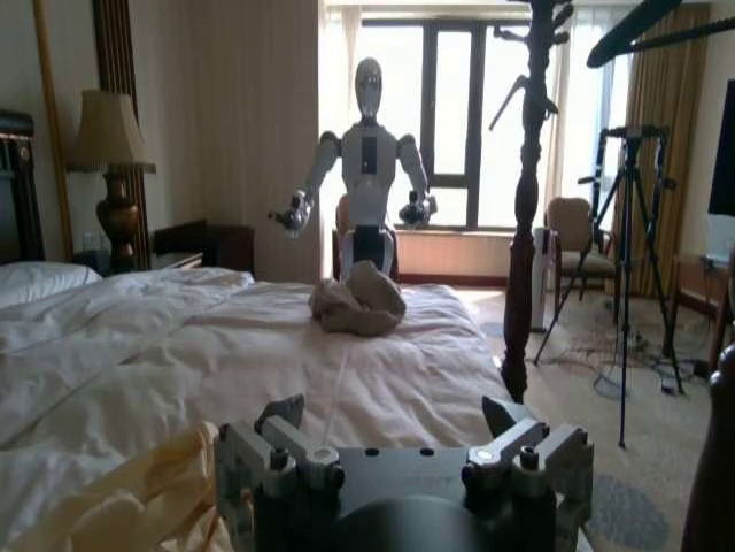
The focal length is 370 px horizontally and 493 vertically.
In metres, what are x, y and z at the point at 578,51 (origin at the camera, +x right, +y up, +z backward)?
(2.353, 1.968, -4.195)

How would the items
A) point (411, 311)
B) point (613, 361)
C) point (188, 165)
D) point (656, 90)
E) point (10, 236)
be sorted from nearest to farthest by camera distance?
point (411, 311) → point (10, 236) → point (613, 361) → point (188, 165) → point (656, 90)

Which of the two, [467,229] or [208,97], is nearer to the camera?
[208,97]

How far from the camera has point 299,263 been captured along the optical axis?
364.9cm

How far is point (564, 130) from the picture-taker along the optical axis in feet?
13.978

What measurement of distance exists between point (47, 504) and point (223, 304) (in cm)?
94.8

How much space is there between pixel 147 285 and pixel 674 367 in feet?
9.621

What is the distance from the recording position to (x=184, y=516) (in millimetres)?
530

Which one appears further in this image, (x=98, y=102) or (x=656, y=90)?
(x=656, y=90)

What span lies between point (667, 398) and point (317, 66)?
130.48 inches

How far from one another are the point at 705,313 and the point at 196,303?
15.123 ft

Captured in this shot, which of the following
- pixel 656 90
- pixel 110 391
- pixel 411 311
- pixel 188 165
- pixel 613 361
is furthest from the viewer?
pixel 656 90

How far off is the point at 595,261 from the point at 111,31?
4196 millimetres

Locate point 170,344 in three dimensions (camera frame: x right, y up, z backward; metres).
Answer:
(-0.601, -0.138, -1.115)

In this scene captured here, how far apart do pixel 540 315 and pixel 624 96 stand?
247.9 cm

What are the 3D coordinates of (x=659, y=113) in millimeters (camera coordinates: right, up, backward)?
(3190, 1403, -4081)

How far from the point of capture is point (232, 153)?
11.680ft

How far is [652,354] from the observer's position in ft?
9.250

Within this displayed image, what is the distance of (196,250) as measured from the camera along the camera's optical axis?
8.778 feet

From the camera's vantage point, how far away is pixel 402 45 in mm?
4466

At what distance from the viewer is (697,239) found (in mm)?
3907

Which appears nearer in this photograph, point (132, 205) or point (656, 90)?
point (132, 205)

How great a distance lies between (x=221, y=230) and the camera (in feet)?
10.928
